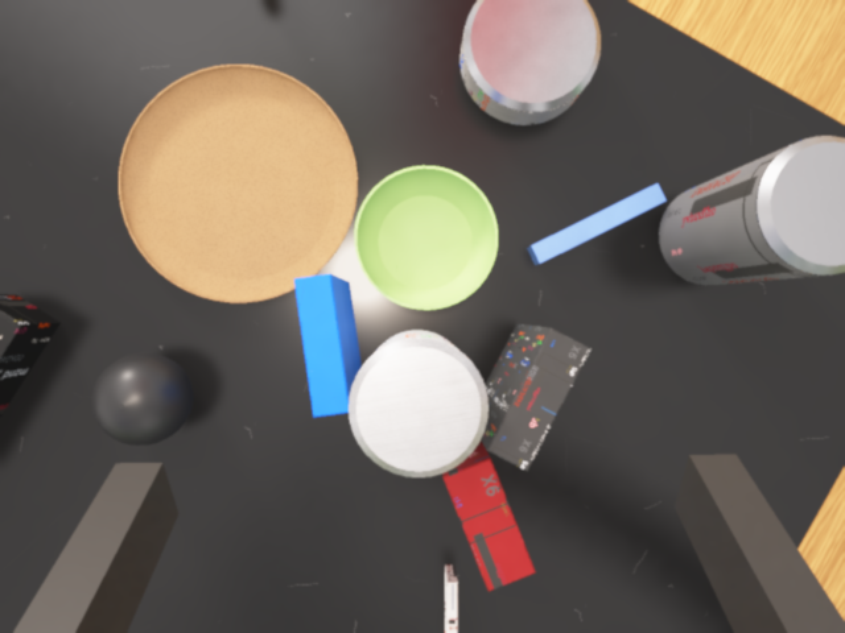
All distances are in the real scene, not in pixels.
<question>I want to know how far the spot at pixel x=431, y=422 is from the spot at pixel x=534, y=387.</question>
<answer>approximately 2.3 inches</answer>
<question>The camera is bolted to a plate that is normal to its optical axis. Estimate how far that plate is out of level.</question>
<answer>approximately 1°</answer>
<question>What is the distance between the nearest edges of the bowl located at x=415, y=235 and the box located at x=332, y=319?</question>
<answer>approximately 0.5 inches</answer>
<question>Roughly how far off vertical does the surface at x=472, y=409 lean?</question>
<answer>approximately 90°</answer>
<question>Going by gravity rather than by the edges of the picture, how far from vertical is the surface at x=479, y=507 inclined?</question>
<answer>approximately 90°</answer>
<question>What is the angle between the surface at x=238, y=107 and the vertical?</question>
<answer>approximately 90°</answer>
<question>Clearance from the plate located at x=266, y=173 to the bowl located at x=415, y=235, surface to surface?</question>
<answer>approximately 0.4 inches</answer>
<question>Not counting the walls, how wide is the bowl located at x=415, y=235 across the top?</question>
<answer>approximately 3.3 inches</answer>
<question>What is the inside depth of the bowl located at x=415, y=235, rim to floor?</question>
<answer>approximately 1.0 inches</answer>
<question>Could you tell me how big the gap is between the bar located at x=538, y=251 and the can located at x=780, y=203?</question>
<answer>approximately 0.2 inches</answer>
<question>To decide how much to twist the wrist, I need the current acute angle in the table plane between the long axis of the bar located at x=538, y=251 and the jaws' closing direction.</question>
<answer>approximately 26°</answer>
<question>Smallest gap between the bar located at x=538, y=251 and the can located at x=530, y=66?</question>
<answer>approximately 2.7 inches</answer>
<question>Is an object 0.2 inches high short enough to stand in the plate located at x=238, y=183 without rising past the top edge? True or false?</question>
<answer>true</answer>
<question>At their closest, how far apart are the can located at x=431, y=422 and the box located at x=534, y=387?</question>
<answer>approximately 0.3 inches</answer>
